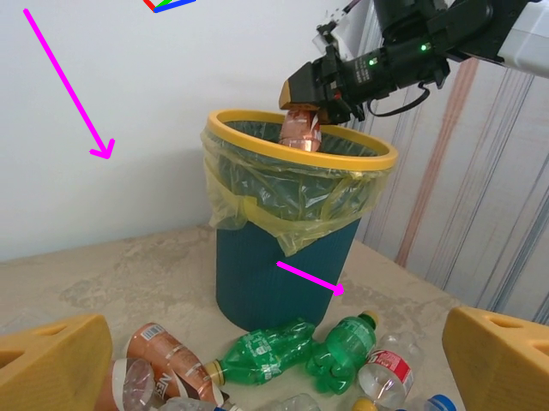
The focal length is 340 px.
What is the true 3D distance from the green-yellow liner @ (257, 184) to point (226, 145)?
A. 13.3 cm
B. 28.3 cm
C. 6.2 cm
C
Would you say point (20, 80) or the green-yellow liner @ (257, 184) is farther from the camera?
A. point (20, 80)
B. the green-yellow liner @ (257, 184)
A
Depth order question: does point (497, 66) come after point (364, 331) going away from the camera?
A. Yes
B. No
A
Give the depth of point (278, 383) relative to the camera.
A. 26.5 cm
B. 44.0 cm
B
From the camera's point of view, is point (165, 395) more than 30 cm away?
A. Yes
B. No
A
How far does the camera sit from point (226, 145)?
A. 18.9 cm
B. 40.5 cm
B
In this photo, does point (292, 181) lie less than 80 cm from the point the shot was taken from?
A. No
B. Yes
B
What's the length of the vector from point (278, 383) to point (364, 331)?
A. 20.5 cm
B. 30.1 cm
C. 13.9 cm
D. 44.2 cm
C
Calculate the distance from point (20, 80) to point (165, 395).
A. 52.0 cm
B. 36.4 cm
A
